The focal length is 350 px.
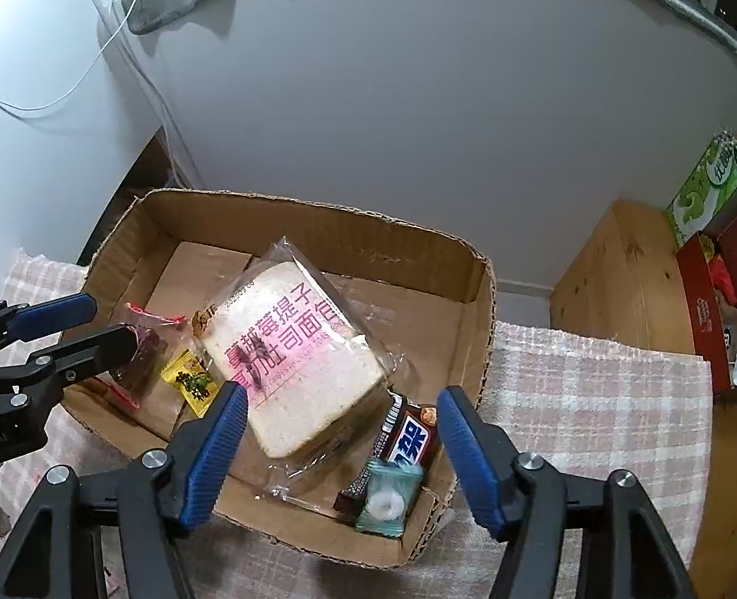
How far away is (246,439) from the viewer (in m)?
0.203

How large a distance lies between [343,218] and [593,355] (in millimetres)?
196

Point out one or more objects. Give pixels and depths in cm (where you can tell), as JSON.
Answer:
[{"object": "chocolate bar", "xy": [409, 434], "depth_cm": 16.8}, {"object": "green mint candy", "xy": [387, 501], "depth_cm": 15.9}, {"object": "yellow candy", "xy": [191, 381], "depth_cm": 21.0}, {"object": "wooden cabinet", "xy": [623, 275], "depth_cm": 54.2}, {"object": "wrapped bread slice", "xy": [291, 356], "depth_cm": 18.4}, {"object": "cardboard box", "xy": [474, 304]}]

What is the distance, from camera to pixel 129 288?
234mm

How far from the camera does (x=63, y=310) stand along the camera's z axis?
0.465 feet

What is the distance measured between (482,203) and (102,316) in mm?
690

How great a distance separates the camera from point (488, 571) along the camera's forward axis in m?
0.159

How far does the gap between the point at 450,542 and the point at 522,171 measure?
0.620 meters

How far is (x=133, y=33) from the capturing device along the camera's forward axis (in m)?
0.372

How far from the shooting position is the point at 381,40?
418mm

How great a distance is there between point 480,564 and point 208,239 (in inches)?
12.00

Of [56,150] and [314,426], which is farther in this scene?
[56,150]

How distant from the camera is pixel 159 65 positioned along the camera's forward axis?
463mm

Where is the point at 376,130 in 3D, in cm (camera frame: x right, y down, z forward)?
(1.9, -30.2, 58.0)

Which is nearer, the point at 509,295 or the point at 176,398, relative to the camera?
the point at 176,398

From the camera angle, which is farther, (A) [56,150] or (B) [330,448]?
(A) [56,150]

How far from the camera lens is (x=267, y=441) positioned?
0.557 feet

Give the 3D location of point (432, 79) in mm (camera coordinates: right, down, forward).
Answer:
(107, -339, 466)
